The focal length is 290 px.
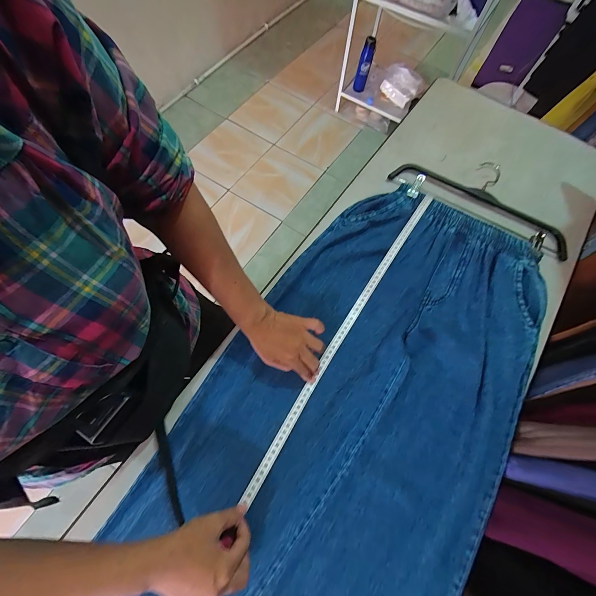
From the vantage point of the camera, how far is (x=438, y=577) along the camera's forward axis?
367mm

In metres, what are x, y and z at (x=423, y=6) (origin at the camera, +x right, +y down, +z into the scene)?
(0.455, -1.054, 1.037)

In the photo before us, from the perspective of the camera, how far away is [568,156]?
60.0 cm

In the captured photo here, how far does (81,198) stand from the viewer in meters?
0.182

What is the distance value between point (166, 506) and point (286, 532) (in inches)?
6.40

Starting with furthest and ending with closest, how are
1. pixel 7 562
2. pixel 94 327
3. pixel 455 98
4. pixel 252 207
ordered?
pixel 252 207
pixel 455 98
pixel 7 562
pixel 94 327

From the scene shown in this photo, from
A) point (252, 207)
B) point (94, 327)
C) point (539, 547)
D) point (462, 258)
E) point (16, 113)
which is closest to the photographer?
point (16, 113)

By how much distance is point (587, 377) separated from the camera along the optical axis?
367 mm

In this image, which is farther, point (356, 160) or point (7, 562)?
point (356, 160)

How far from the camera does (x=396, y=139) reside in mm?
691

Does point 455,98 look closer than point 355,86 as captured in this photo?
Yes

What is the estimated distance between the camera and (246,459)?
0.413 metres

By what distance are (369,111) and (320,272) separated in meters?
1.462

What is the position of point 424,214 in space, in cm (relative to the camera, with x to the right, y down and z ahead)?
(24.2, -15.9, 54.8)

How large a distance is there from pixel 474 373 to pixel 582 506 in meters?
0.182

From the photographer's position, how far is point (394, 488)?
407 millimetres

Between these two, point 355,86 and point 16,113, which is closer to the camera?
point 16,113

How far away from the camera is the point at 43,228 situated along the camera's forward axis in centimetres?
17.4

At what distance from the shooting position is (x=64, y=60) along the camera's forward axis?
0.518 ft

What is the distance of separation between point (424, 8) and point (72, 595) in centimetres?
166.8

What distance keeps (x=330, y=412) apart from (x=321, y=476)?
0.085 m

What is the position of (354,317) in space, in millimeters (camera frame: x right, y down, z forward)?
(98, 34, 495)

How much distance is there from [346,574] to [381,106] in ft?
5.993
